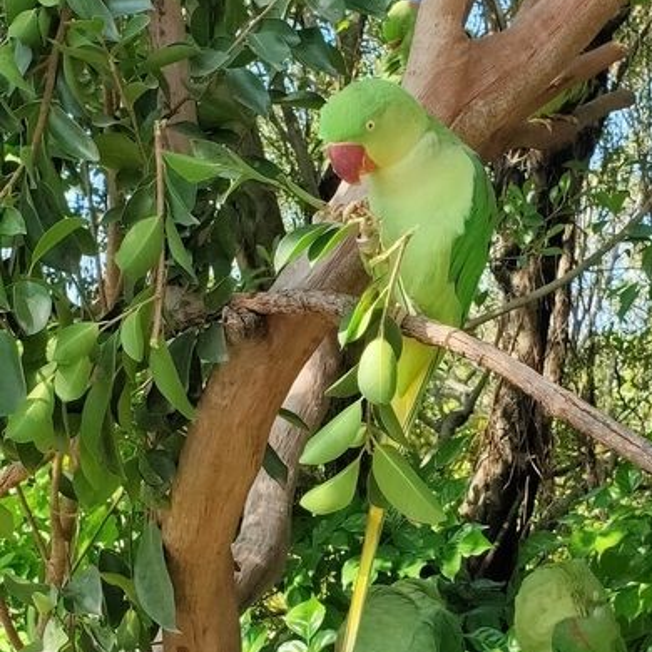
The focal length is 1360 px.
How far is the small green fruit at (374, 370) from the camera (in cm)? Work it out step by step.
Opposite edges: (378, 335), (378, 406)
Real size ≈ 3.1 cm
Size in the image = 406 - 335 = 71 px
Depth = focal length × real size / size in the image = 1360 × 3.1 / 71 = 59.4 cm
